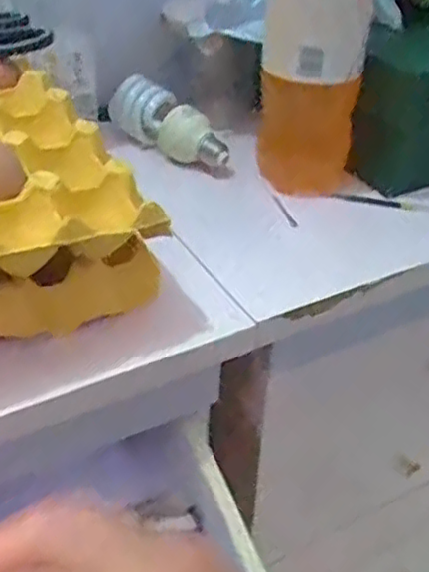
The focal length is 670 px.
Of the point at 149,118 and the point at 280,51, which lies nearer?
the point at 280,51

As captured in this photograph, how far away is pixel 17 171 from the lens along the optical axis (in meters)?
0.414

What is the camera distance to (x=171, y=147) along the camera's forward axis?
65.1 centimetres

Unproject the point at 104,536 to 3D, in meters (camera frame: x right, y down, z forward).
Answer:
(-0.036, 0.082, 0.220)

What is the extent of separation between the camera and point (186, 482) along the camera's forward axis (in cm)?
50.3

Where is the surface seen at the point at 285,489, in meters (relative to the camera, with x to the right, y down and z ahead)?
(0.087, 0.249, 0.823)

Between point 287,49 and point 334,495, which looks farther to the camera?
point 334,495

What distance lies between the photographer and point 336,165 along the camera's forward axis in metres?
0.640

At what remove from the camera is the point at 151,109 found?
65.6cm

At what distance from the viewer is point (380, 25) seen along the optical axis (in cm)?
68.7

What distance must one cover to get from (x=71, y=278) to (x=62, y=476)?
15.9 cm

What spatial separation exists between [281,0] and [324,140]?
134 mm

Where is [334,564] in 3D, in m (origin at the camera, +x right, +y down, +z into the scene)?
(0.148, 0.344, 0.826)

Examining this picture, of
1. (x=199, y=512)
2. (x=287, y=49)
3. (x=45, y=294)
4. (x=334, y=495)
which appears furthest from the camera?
(x=334, y=495)

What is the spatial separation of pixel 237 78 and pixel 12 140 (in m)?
0.292

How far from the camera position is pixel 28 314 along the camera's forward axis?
44.2cm

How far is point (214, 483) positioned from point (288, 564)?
0.404m

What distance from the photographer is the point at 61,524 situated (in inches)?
8.66

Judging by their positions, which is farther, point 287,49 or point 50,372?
point 287,49

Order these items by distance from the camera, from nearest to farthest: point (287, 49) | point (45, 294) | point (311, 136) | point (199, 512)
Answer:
point (45, 294) < point (199, 512) < point (287, 49) < point (311, 136)

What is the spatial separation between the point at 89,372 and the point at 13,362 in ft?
0.175

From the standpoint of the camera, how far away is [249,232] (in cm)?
67.7

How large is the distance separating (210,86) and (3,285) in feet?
1.184
